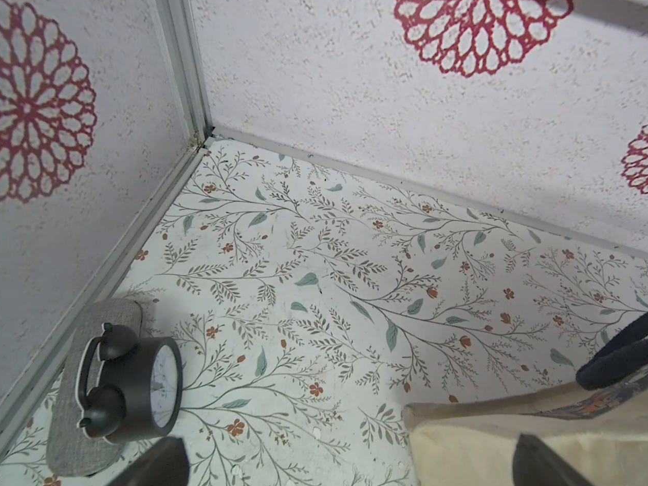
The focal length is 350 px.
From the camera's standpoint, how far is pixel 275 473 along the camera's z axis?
34.0cm

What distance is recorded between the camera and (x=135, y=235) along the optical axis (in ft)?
1.647

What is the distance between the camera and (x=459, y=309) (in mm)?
451

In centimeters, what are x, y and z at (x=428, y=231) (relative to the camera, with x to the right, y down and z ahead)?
(16.3, -1.5, 52.2)

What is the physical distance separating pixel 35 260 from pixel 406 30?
1.630 ft

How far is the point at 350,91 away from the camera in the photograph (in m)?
0.517

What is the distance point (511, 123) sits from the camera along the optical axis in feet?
1.576

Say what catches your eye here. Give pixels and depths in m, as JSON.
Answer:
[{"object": "black alarm clock", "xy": [132, 385], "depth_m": 0.303}]

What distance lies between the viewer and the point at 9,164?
0.359m

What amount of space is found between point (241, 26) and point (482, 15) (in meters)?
0.313

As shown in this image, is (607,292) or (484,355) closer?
(484,355)

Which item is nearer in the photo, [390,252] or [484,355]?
[484,355]

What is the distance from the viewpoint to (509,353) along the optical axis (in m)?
0.422

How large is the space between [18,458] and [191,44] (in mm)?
497

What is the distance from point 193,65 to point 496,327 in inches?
22.07

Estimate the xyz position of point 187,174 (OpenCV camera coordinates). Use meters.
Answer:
(-0.207, -0.097, 0.561)

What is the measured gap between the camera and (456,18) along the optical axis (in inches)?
16.06

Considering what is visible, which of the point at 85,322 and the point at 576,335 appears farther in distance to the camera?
the point at 576,335
